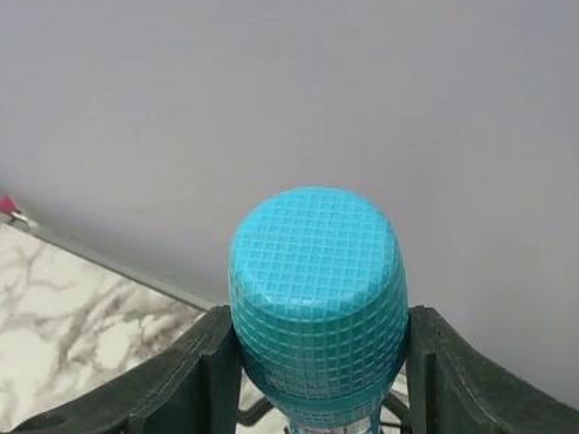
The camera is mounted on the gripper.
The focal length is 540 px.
Input: Determine whether the spot at pixel x=246, y=175 is positioned at a distance of less than 0.3 m from the camera.
Output: No
Input: So how far away from us is the spot at pixel x=328, y=166 in this picture? Report lengths in meters. Answer in a sentence.
Output: The image puts the spot at pixel x=328, y=166 at a depth of 0.392 m.
Input: Camera-to-spot at pixel x=391, y=230 range? Report lengths in meters. Answer in a sentence.
Output: The spot at pixel x=391, y=230 appears at a camera distance of 0.123 m.
